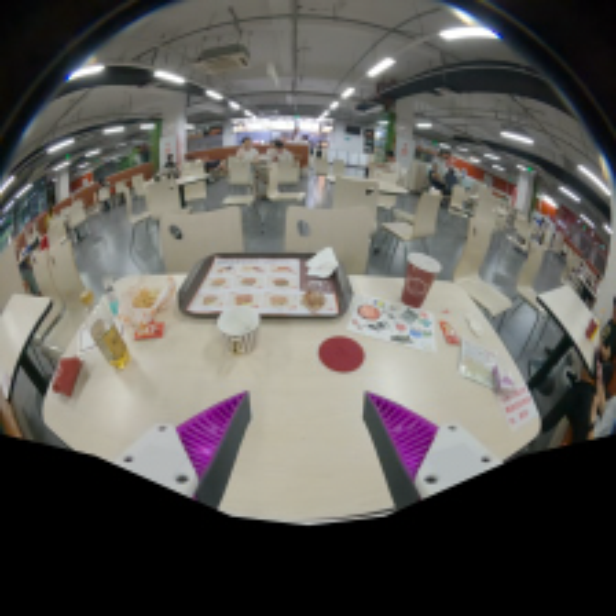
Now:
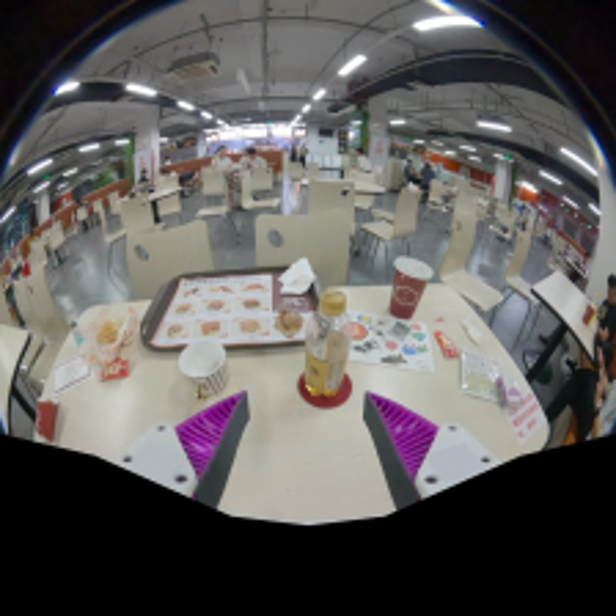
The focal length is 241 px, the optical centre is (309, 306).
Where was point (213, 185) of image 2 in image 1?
[239, 174]
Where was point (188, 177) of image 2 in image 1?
[213, 165]
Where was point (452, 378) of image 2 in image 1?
[452, 360]
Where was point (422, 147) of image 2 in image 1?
[447, 152]
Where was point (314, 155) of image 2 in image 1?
[339, 152]
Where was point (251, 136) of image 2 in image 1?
[278, 128]
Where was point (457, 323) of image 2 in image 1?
[462, 316]
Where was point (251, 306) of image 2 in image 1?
[280, 284]
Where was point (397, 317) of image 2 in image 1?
[407, 305]
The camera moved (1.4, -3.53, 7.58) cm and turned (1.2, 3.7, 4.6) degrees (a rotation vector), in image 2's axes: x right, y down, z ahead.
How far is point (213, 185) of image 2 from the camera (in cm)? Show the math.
Same point in image 1: (239, 174)
Lens distortion: too large to triangulate
Depth by eye ≈ 319.9 cm
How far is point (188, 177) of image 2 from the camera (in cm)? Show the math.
Same point in image 1: (213, 165)
Lens distortion: too large to triangulate
Depth by eye ≈ 522.9 cm
